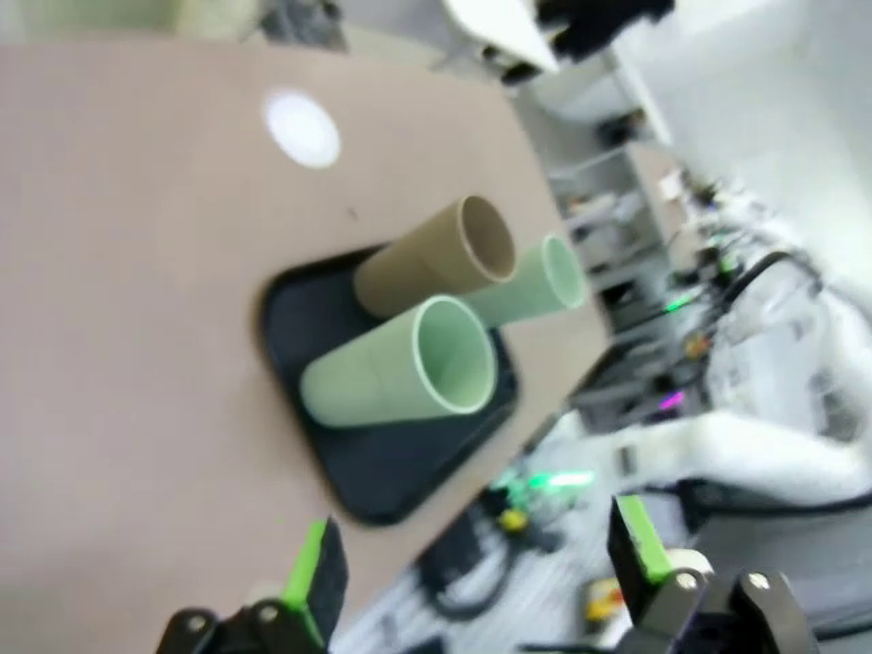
Query: Is the mint cup at pixel (395,368)'s width under 15 centimeters?
[1] Yes [2] No
Result: [1] Yes
Query: Identify whichever of the black tray and the mint cup at pixel (395,368) lies farther from the camera.
[1] the mint cup [2] the black tray
Result: [2] the black tray
Query: Judging from the image, how far is the brown cup at pixel (458,252) from the mint cup at pixel (395,368)?
[1] 3.9 centimeters [2] 8.5 centimeters [3] 5.8 centimeters [4] 12.6 centimeters
Result: [4] 12.6 centimeters
